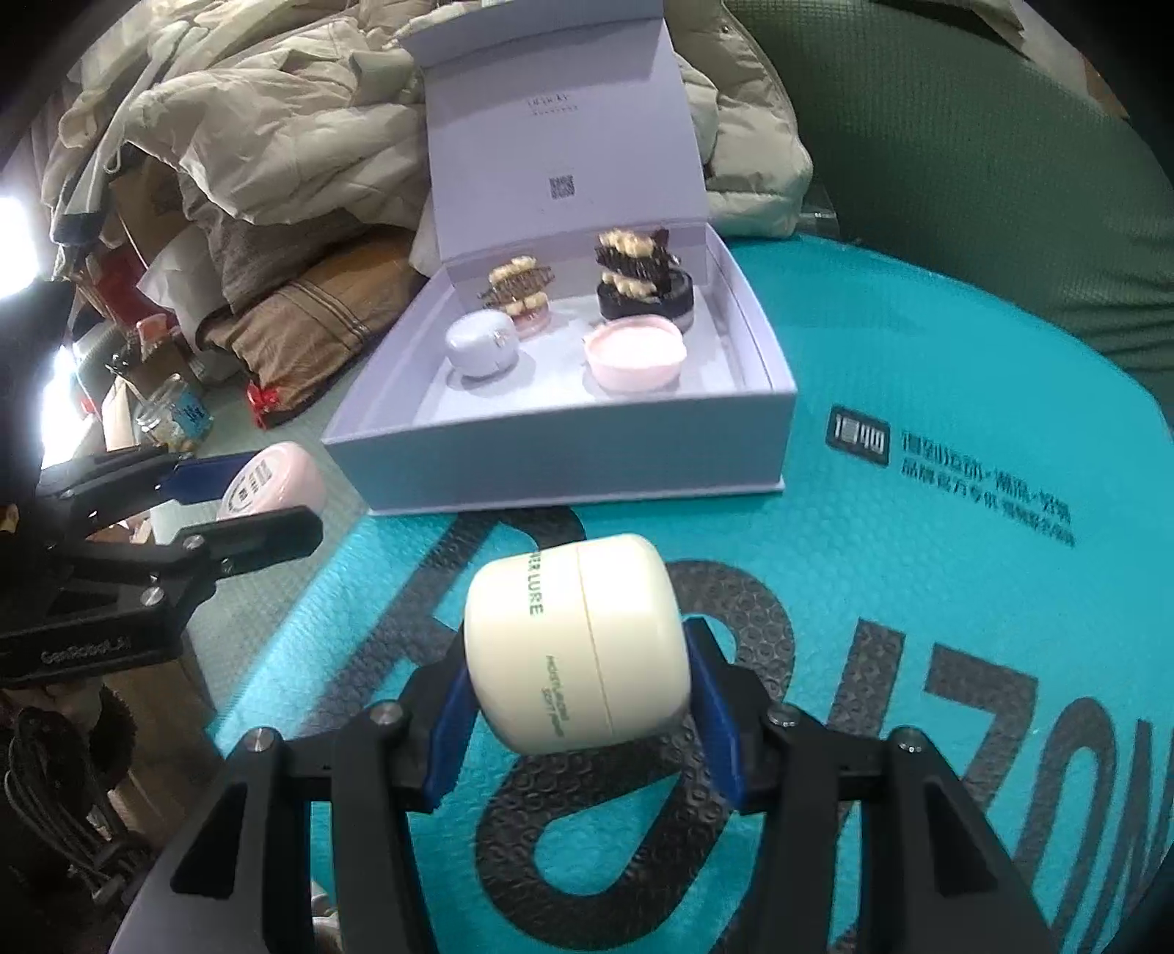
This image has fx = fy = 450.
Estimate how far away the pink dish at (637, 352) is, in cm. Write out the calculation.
Actual span ≈ 5.6 cm
Edges: (588, 362), (685, 346)
Span in the image = sqrt((685 - 588)^2 + (362 - 346)^2) = 98 px
Distance = focal length * actual span / span in the image = 450 * 5.6 / 98 = 25.7 cm
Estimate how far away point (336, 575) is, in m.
0.223
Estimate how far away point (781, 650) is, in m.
0.162
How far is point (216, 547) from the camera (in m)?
0.109
